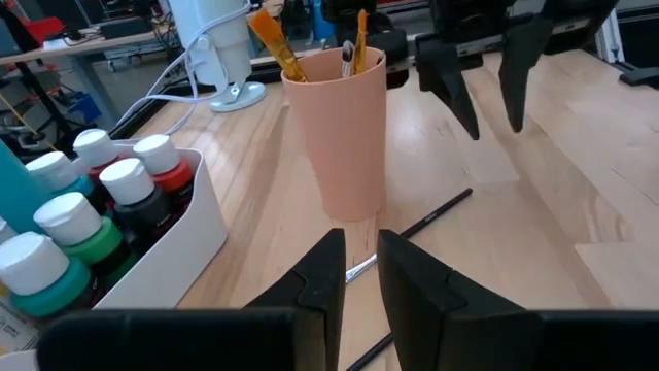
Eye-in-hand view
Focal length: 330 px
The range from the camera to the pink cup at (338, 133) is 238 millimetres.
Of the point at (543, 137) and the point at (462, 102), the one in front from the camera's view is the point at (462, 102).
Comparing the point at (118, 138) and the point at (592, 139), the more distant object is the point at (118, 138).
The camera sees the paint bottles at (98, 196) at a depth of 277 millimetres.
